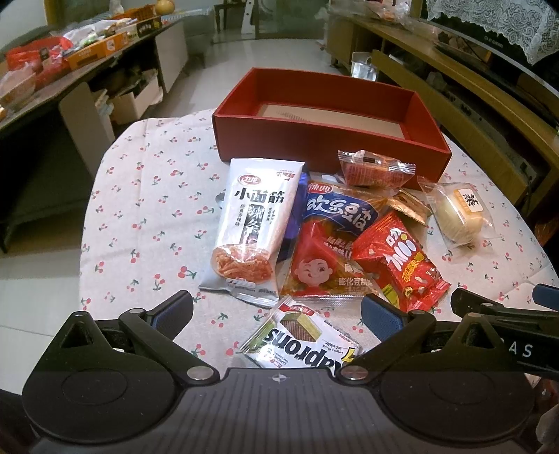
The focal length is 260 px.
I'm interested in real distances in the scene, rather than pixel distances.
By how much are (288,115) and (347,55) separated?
1.009 meters

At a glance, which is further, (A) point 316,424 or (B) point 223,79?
(B) point 223,79

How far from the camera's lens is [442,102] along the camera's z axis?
430 mm

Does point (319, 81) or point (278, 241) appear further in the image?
point (319, 81)

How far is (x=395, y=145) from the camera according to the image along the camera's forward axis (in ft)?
0.835

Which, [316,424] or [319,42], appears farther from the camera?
[319,42]

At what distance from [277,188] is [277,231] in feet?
0.138

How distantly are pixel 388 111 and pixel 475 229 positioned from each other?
0.265 m

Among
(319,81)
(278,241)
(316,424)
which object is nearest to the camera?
(316,424)

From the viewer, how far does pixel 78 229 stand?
0.597 meters

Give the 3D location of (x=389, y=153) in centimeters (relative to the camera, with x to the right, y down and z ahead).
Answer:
(12.6, -9.3, 26.5)

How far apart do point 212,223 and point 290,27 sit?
2.689 m

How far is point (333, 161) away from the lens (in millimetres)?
293

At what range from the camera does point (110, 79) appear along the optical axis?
61.7 centimetres

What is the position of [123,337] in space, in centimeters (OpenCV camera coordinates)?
(-5.7, 3.8, 7.9)

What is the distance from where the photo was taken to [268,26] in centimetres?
198.6

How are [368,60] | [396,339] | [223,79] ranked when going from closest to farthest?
1. [396,339]
2. [368,60]
3. [223,79]

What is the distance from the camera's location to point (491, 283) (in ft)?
0.716

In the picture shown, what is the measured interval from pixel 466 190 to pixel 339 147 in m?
0.160

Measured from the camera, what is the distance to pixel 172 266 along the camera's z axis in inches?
9.18

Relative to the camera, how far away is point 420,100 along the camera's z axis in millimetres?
324

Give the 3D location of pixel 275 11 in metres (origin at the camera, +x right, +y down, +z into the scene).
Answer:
(-0.026, -2.226, 1.869)

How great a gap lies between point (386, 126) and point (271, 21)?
251.2cm
